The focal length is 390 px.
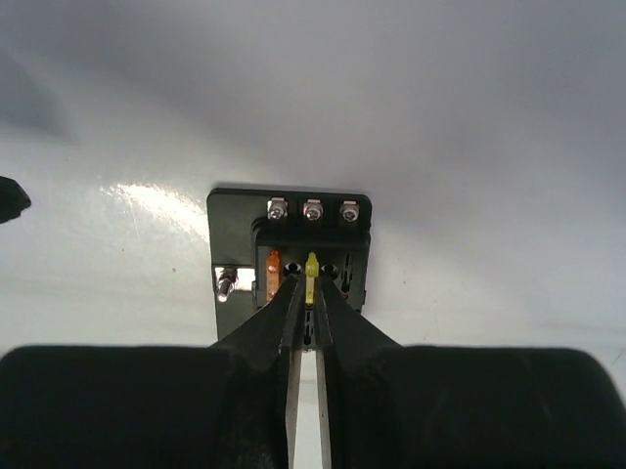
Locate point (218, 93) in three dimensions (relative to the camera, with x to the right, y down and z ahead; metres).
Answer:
(-0.038, -0.056, 0.149)

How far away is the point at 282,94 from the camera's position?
149 mm

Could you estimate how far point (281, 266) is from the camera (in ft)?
0.54

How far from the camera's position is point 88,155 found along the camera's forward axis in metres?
0.16

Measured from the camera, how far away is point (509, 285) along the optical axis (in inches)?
7.44

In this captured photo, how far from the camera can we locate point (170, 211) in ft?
0.56

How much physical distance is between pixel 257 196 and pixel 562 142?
0.13 m

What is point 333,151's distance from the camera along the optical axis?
0.522 ft

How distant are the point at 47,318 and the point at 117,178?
96mm

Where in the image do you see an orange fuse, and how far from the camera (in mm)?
[272,275], 161 mm

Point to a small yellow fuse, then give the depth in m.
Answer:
(311, 267), 0.157 m

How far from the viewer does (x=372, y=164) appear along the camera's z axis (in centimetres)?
16.2

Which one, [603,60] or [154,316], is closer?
[603,60]

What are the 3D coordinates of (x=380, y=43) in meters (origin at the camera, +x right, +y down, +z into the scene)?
(0.024, -0.071, 0.140)

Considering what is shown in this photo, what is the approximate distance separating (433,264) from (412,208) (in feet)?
0.10

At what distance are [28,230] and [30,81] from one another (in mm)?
69

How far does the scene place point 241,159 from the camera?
0.16m

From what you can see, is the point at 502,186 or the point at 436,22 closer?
the point at 436,22
